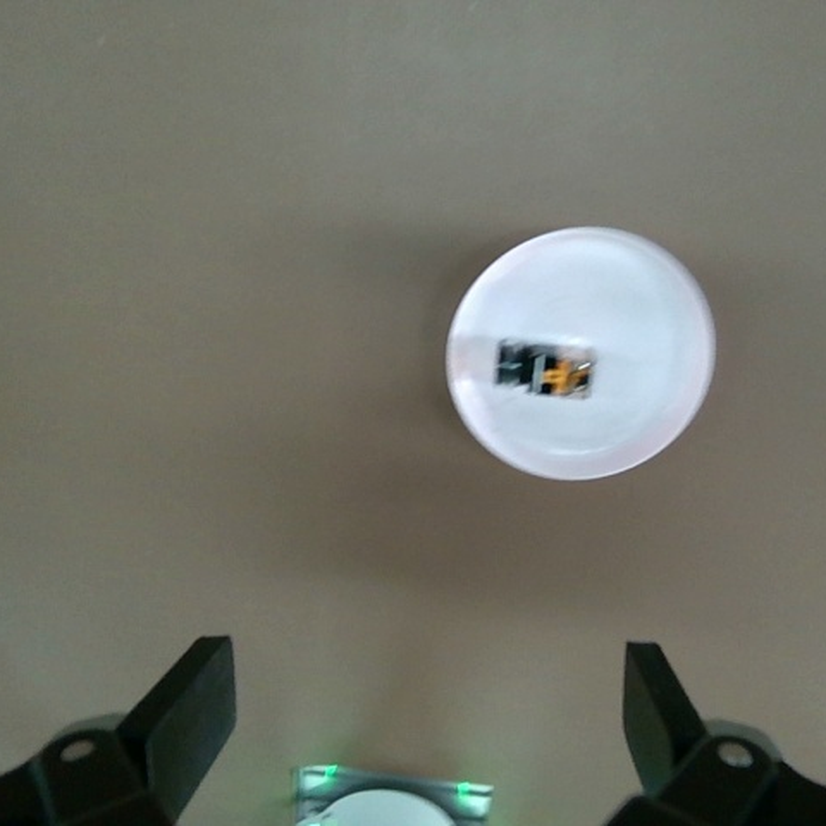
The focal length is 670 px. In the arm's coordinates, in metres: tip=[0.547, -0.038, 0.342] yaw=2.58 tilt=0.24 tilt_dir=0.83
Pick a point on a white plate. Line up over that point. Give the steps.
White plate: pixel (599, 291)
Going straight down, the gripper lands at: (479, 339)
Offset right in the picture ≈ 0.083 m
Offset up in the picture ≈ 0.035 m
Picture right, in the arm's axes = (cos(yaw), sin(yaw)) = (cos(2.58), sin(2.58)) = (-0.846, 0.533)
Picture up, in the arm's axes = (-sin(yaw), cos(yaw)) = (-0.533, -0.846)
Move = offset right × picture right + offset up × picture up = 0.083 × (-0.846, 0.533) + 0.035 × (-0.533, -0.846) = (-0.089, 0.015) m
Target = tip + move = (0.547, -0.038) + (-0.089, 0.015) = (0.458, -0.023) m
Length of the move = √((-0.089)² + 0.015²) = 0.090 m
Lined up to begin with (within 0.02 m)? 0.090 ≥ 0.02, so no
